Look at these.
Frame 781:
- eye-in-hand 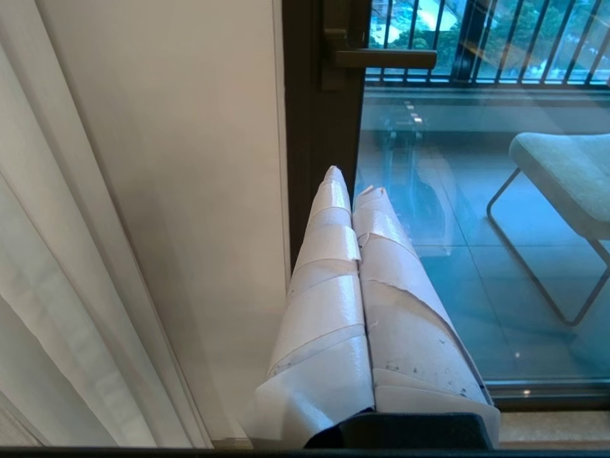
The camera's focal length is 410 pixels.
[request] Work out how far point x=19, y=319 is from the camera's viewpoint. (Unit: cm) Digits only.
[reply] 45.7
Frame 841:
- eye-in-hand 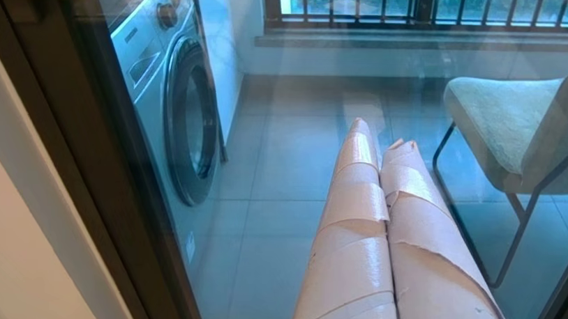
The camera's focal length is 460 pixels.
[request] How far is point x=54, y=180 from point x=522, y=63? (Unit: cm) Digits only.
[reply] 68.4
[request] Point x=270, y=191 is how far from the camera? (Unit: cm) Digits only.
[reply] 78.2
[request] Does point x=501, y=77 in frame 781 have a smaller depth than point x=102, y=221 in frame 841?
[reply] Yes
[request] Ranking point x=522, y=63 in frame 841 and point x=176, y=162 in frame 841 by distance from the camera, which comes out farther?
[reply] point x=176, y=162 in frame 841
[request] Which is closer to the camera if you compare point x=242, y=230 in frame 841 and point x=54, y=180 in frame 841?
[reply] point x=54, y=180 in frame 841
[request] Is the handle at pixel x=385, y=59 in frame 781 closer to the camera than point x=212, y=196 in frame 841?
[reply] Yes
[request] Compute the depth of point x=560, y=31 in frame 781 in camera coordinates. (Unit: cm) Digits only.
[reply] 53.1
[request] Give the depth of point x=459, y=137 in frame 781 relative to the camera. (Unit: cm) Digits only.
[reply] 64.0
